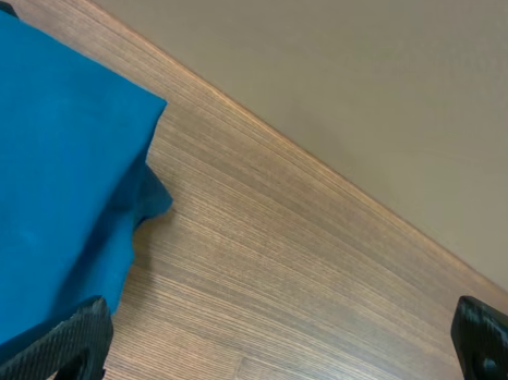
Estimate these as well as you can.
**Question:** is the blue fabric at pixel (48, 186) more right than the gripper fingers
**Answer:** no

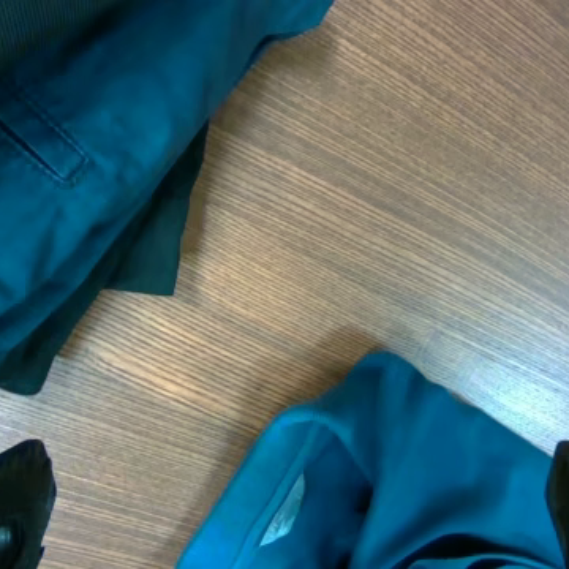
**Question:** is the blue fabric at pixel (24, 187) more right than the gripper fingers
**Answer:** no

